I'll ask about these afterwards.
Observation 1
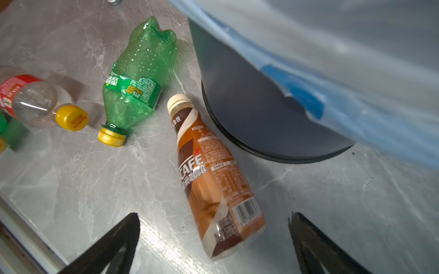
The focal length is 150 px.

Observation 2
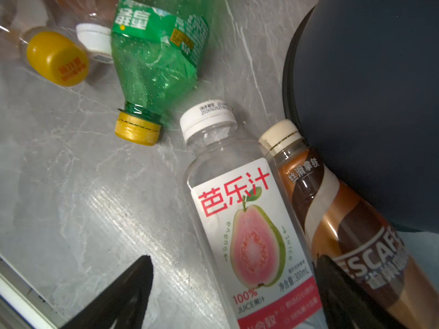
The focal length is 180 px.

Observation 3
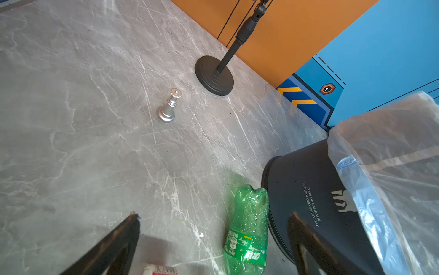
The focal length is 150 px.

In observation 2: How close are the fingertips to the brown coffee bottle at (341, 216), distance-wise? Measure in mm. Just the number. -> 71
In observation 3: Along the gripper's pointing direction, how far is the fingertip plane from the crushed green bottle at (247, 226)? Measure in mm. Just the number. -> 87
